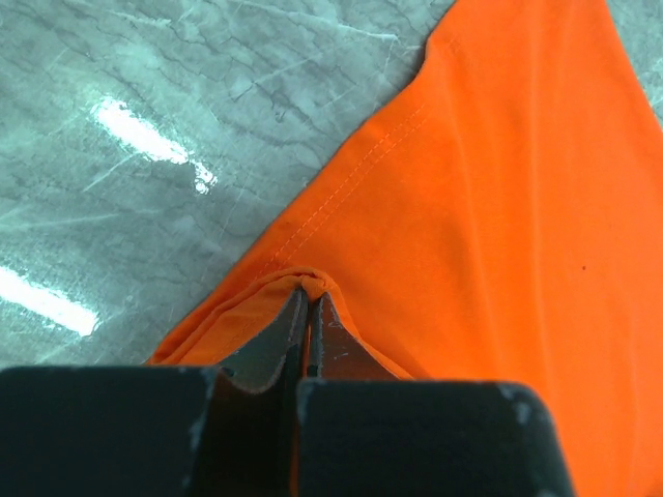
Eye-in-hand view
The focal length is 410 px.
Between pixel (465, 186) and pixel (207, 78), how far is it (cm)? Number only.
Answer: 14.2
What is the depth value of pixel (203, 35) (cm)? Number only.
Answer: 16.7
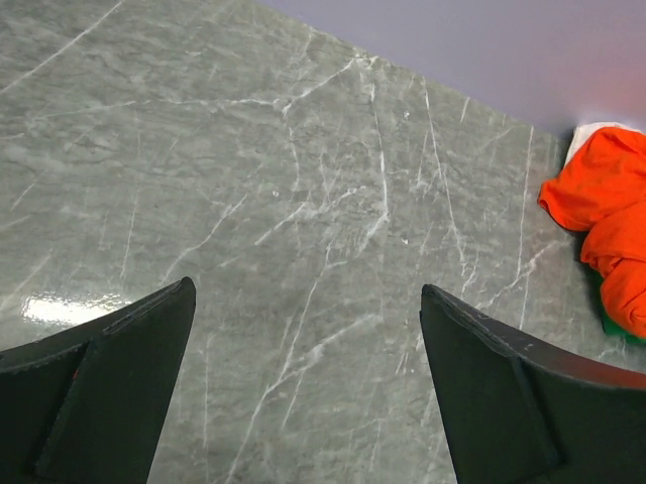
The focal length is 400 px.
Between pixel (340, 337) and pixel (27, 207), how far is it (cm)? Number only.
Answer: 32.2
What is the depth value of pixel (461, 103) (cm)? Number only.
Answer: 64.0
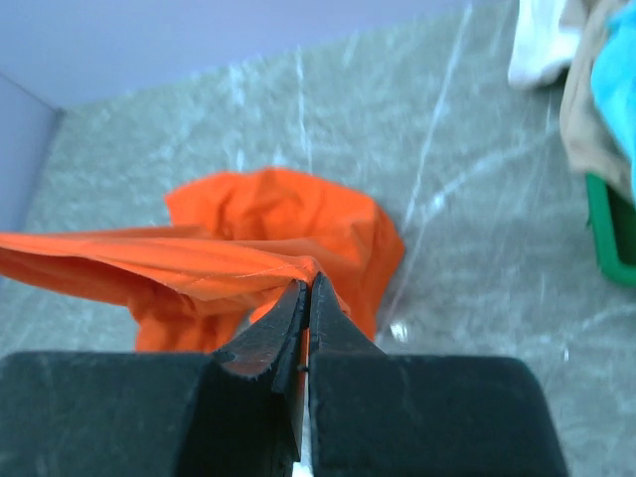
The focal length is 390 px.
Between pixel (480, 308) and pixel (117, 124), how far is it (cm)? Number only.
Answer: 67.3
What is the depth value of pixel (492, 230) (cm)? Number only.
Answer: 38.9
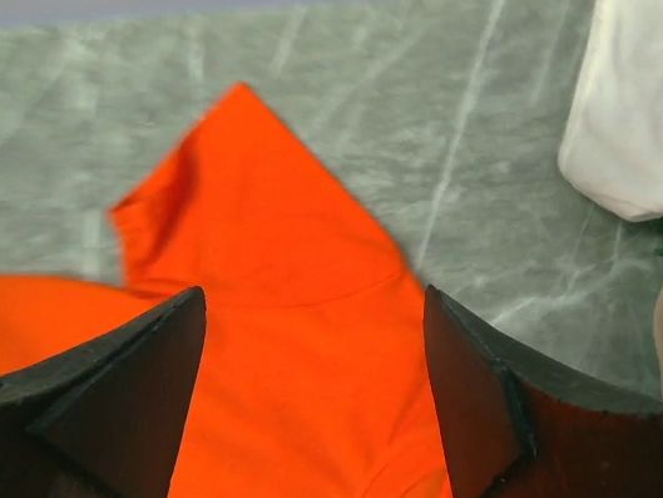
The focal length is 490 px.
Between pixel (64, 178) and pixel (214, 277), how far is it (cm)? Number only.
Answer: 16.3
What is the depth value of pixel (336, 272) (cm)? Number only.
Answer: 34.5
